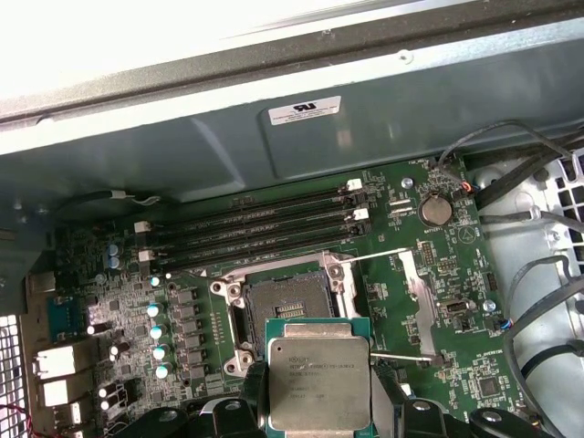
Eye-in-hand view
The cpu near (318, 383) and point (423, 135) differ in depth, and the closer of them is the cpu near (318, 383).
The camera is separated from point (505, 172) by 27.0 cm.
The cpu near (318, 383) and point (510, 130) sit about 20.3 cm from each other.
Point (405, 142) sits 22.2 cm from the camera.
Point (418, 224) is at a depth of 25.4 cm.
